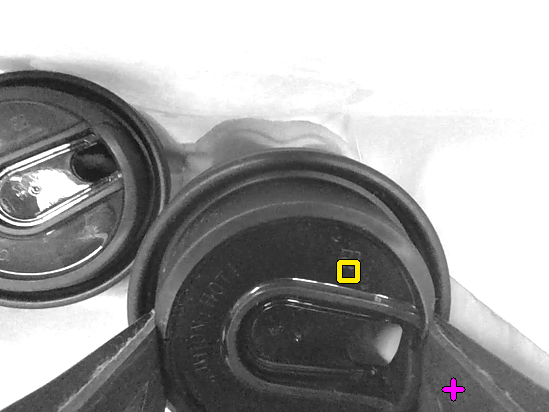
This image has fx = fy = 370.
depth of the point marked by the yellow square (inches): 3.4
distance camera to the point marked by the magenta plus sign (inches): 2.7
